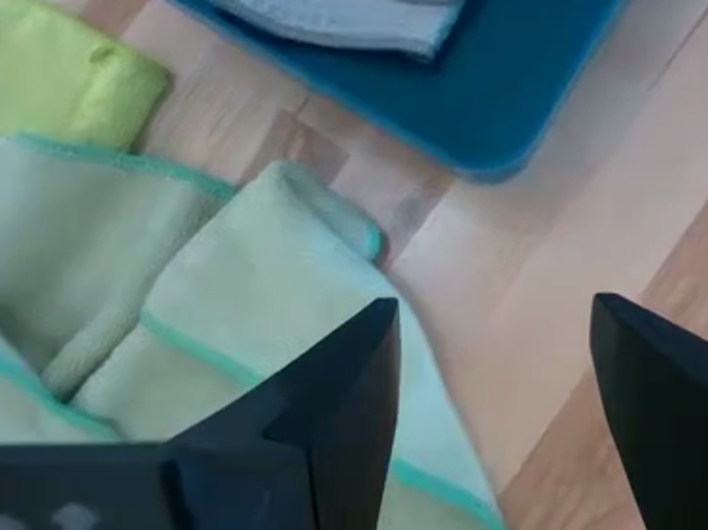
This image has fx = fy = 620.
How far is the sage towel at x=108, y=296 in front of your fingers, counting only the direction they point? 13.3 centimetres
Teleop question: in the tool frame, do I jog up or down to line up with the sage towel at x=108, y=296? down
